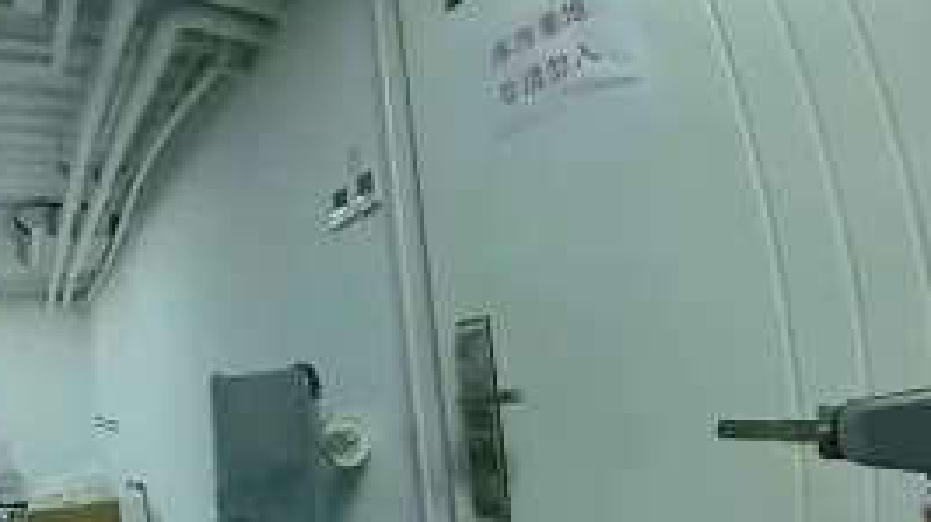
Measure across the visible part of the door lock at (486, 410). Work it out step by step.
Physical span ≈ 33.6 cm
Edge pixels: (478, 316), (496, 519)
Span in the image = √((496 - 478)² + (519 - 316)²) = 204 px
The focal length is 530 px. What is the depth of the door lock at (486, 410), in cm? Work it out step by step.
Distance from the camera = focal length · physical span / span in the image = 530 · 33.6 / 204 = 87.3 cm
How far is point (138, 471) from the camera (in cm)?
318.5
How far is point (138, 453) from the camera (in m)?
3.14
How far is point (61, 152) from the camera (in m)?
2.70
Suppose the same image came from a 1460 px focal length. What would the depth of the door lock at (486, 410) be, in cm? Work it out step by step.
Distance from the camera = focal length · physical span / span in the image = 1460 · 33.6 / 204 = 240.5 cm
